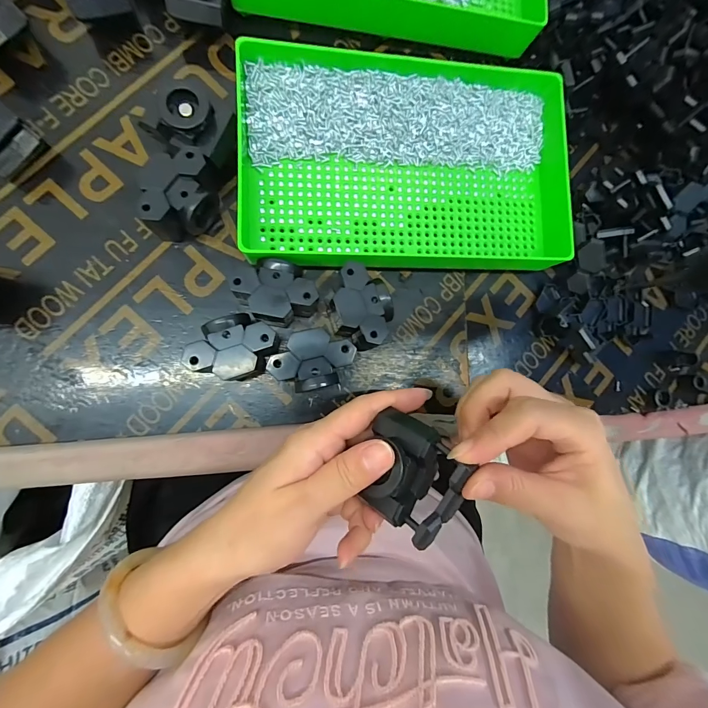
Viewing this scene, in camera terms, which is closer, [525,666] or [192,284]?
[525,666]

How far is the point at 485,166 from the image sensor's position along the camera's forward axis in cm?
28.6

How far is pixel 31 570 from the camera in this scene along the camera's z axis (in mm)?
324

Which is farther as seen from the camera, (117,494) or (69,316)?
(117,494)

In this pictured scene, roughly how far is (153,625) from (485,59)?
495 millimetres

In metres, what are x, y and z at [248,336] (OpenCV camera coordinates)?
(-0.068, -0.011, 0.226)

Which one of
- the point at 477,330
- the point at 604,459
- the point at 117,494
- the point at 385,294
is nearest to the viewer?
the point at 604,459

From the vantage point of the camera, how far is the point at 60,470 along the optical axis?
23.0 centimetres

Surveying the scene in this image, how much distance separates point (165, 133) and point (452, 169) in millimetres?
212

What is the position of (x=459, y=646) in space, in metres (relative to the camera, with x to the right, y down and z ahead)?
(0.061, 0.171, 0.206)

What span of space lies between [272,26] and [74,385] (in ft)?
1.03

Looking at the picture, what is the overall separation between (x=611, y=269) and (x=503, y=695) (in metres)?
0.32

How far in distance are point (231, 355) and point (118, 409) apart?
10.0cm

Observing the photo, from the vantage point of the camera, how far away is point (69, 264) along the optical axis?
0.819 ft

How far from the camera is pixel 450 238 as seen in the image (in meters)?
0.28

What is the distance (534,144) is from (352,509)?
31.7 centimetres

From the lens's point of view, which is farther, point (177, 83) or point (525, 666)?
point (177, 83)

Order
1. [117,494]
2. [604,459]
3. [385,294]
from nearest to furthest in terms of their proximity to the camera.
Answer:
1. [604,459]
2. [385,294]
3. [117,494]

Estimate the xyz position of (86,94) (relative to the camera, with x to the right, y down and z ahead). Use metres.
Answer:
(-0.194, -0.189, 0.257)

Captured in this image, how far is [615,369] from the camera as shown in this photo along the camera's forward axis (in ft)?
1.01

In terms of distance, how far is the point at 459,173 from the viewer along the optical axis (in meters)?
0.28

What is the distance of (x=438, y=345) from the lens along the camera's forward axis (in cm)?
28.8

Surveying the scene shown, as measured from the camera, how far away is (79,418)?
0.24 meters
